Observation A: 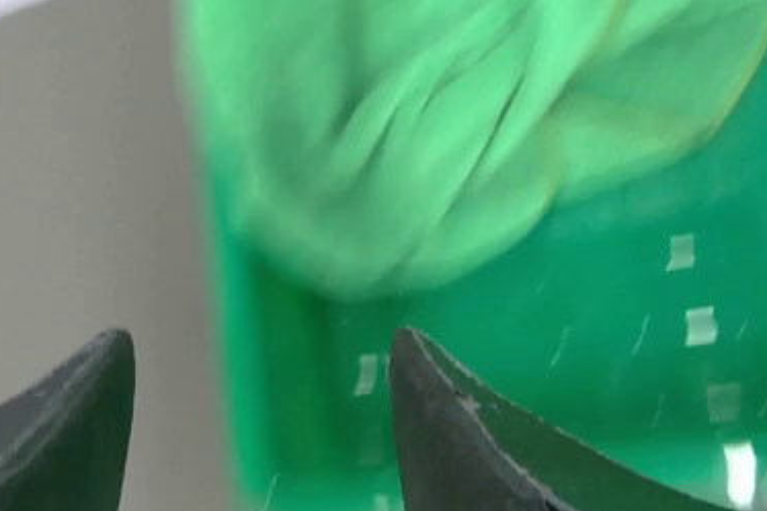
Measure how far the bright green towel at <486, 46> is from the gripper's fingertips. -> about 14.7 cm
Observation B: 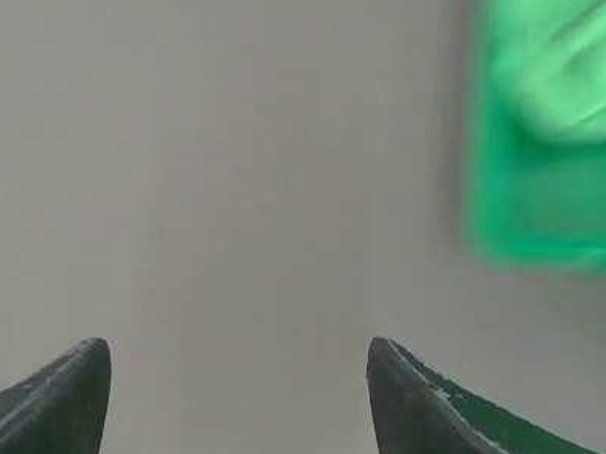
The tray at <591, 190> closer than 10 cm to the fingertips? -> no
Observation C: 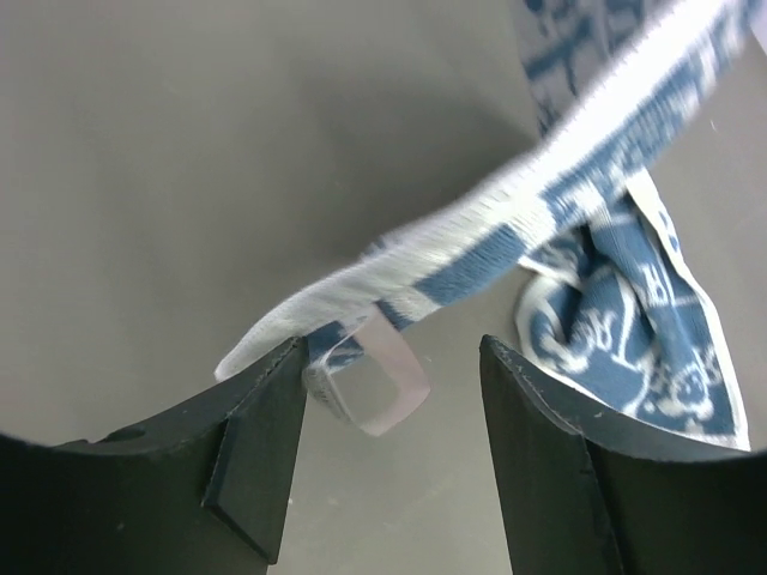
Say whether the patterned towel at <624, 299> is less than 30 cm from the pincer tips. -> yes
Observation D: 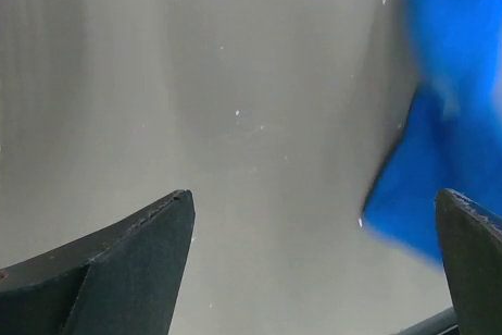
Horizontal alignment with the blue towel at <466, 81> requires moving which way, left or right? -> right
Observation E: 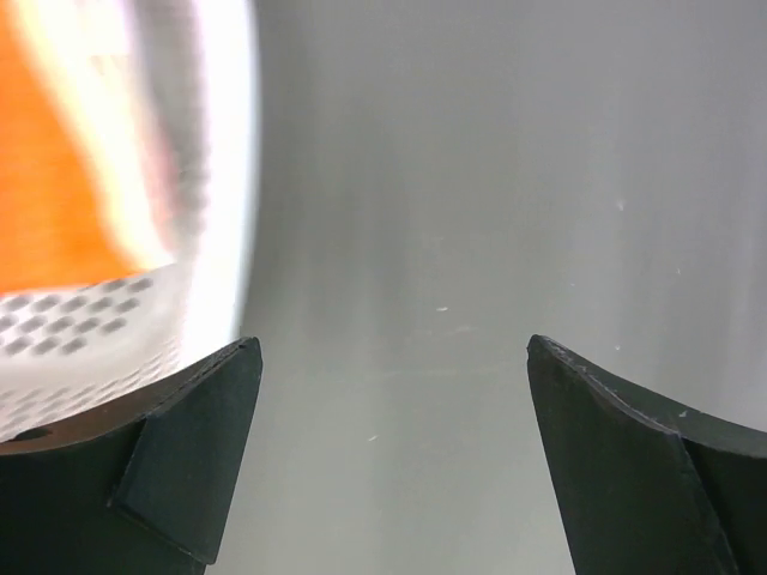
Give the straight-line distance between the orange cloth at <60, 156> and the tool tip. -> about 15.0 cm
